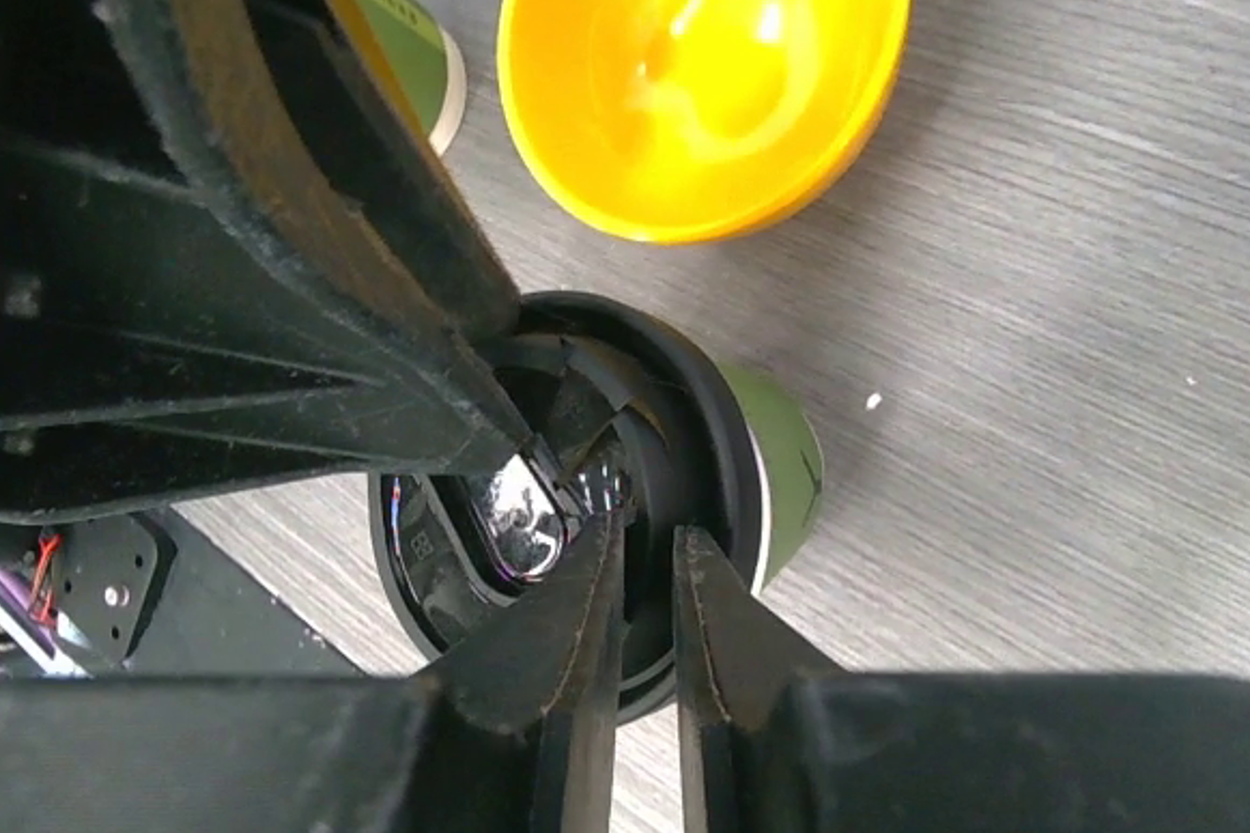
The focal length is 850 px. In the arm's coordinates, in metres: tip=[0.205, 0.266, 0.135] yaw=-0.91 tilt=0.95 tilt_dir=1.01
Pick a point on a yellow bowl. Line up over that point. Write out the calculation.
Yellow bowl: pixel (698, 76)
Going straight down, the gripper lands at: (646, 548)
Error right in the picture ≈ -0.032 m (as if seen from straight overhead; perspective puts the point's pixel right of the landing spot)
Error up in the picture ≈ 0.129 m
Picture right, in the arm's axes = (cos(yaw), sin(yaw)) = (cos(-0.91), sin(-0.91)) = (0.614, -0.790)
Picture up, in the arm's axes = (-sin(yaw), cos(yaw)) = (0.790, 0.614)
Move = error right * picture right + error up * picture up = -0.032 * (0.614, -0.790) + 0.129 * (0.790, 0.614) = (0.082, 0.104) m
Target = tip + move = (0.205, 0.266) + (0.082, 0.104) = (0.287, 0.370) m
Distance to move = sqrt(0.082^2 + 0.104^2) = 0.132 m
Lined up already (within 0.02 m)? 0.132 >= 0.02, so no
